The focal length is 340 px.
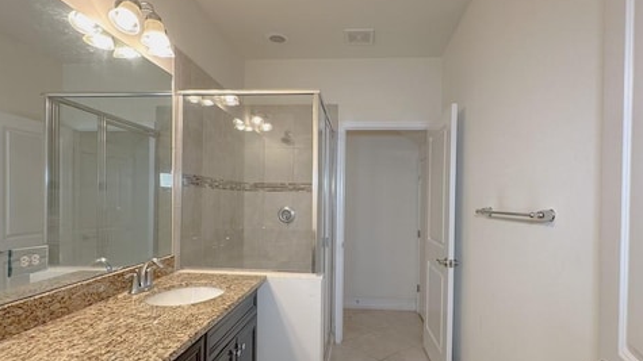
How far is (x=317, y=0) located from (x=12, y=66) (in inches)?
69.4

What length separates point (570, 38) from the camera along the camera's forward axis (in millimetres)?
1272

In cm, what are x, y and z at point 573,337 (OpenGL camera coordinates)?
(89, -55, -115)

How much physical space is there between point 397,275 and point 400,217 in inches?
28.3

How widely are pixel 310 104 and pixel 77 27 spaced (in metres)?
1.31

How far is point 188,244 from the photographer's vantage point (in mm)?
2209

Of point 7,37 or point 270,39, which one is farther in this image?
point 270,39

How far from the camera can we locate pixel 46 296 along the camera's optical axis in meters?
1.24

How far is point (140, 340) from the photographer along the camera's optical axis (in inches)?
42.6

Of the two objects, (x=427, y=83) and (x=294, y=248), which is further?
(x=427, y=83)

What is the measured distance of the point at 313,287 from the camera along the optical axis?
1.93 metres

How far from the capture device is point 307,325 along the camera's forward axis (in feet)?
6.26

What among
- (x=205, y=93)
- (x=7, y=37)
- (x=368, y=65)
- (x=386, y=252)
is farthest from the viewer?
(x=386, y=252)

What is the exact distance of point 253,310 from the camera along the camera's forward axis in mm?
1868

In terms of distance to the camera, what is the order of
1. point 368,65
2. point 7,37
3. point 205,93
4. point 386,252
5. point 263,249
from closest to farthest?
point 7,37 → point 205,93 → point 263,249 → point 368,65 → point 386,252

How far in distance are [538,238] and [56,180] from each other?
194cm

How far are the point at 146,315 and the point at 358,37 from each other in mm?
2471

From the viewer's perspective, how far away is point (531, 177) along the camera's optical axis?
4.91 feet

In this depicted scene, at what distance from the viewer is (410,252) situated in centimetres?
414

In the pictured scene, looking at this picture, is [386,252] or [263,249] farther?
[386,252]

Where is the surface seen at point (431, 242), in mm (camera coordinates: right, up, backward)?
(934, -534, -2860)

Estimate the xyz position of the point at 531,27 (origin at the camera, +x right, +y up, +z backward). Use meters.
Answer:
(0.94, 0.68, -1.55)

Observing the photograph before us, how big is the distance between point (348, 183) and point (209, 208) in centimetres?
207
